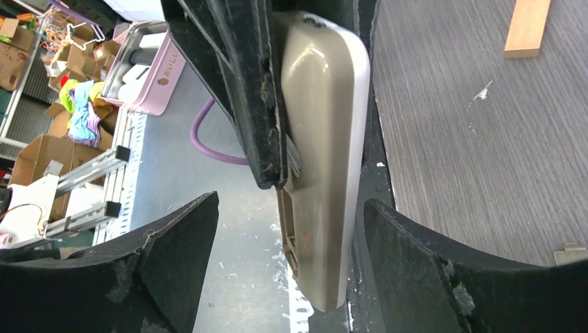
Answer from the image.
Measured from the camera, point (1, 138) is 2732 millimeters away.
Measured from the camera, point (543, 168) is 240 millimeters away.
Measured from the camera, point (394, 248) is 103 millimeters away.
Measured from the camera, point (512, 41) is 268 millimeters away.
